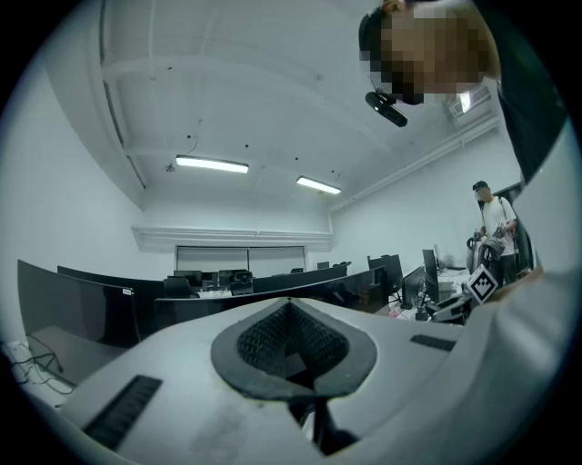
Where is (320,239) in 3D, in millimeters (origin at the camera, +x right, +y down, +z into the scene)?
(973, 257, 4462)

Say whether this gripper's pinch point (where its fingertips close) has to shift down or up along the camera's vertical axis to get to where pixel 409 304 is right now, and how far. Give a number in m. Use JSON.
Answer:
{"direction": "down", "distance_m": 0.567}

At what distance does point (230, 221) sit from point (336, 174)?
3.012 meters

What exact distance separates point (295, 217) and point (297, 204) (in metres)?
0.445

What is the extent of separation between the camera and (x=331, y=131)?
220.2cm

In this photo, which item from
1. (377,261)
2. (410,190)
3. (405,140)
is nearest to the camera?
(377,261)

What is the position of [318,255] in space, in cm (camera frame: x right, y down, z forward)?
(92.4, 80.9, 449.0)

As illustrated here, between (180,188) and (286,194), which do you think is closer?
(180,188)

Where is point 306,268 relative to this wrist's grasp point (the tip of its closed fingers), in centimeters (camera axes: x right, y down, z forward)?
(47.6, 114.9, 424.3)

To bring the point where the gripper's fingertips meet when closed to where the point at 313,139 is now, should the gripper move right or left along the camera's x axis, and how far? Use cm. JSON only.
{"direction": "right", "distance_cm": 42.5}

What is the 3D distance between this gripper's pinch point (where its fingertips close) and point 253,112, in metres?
2.599

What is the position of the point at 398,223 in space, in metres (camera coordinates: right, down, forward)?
(2.637, -0.189, 2.856)

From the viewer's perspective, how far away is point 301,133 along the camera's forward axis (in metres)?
2.212

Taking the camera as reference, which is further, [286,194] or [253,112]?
[286,194]

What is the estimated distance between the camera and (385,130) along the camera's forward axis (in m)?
2.044

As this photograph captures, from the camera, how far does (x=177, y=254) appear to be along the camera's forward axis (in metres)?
2.828

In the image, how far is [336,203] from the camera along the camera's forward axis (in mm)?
4266

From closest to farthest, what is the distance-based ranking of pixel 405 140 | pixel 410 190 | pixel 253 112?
pixel 253 112
pixel 405 140
pixel 410 190

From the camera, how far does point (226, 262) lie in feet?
11.097

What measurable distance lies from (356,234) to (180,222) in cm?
469.7

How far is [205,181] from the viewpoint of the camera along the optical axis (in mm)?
2942

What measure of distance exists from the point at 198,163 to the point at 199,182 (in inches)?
55.88

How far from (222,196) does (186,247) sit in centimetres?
160.0

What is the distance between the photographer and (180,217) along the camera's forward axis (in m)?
2.735

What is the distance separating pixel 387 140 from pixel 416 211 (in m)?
1.723

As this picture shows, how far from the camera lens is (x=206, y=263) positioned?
3132mm

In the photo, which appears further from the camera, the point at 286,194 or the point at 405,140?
the point at 286,194
